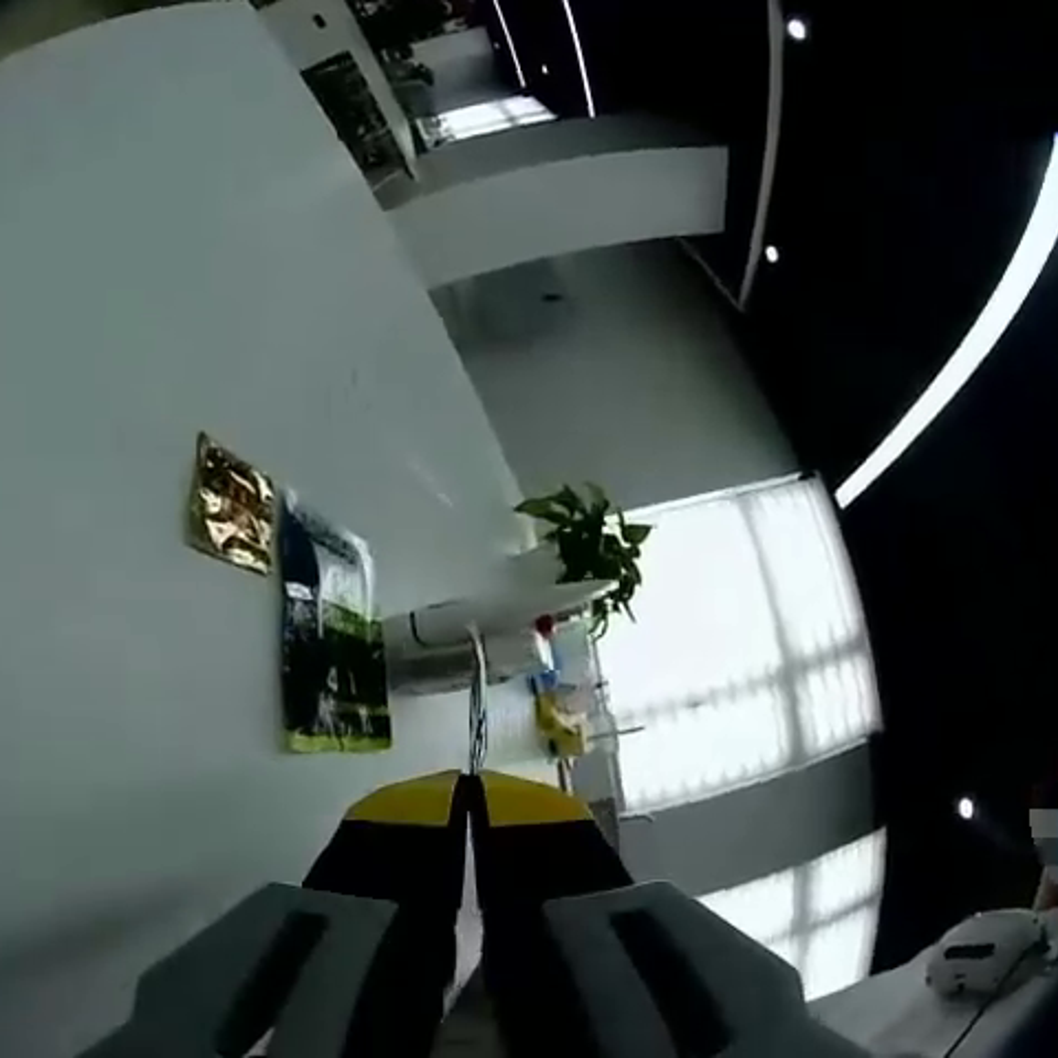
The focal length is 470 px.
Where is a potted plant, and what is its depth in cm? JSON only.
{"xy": [591, 538], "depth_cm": 117.0}
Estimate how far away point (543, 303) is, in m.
3.002
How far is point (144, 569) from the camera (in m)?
0.152
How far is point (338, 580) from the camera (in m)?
0.300
